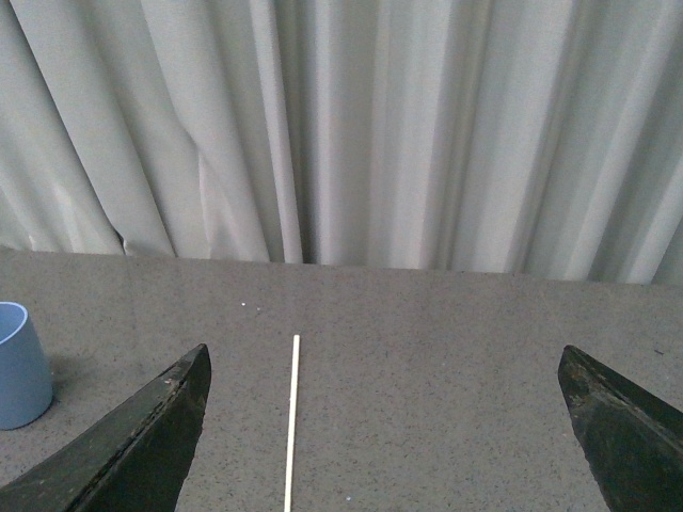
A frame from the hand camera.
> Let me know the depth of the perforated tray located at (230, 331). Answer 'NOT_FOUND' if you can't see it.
NOT_FOUND
> need distance the chopstick located at (290, 424) to the surface at (148, 451)
Answer 'NOT_FOUND' if you can't see it.
36.9 cm
> Do you think the surface at (410, 401) or the surface at (164, 424) is closer to the camera?
the surface at (164, 424)
